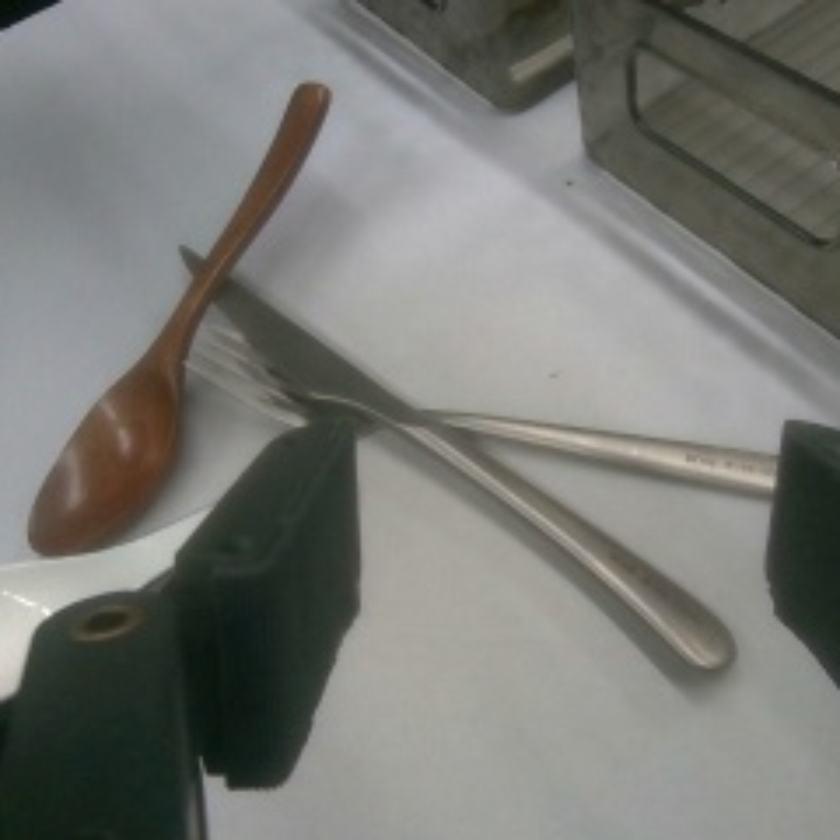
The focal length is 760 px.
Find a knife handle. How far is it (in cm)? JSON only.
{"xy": [673, 614], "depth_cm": 18.9}
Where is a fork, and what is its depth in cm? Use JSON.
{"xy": [726, 467], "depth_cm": 21.2}
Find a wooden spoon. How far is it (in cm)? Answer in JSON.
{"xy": [106, 474], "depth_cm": 23.0}
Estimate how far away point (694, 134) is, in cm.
28.2
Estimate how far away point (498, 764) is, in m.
0.185
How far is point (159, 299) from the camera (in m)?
0.290
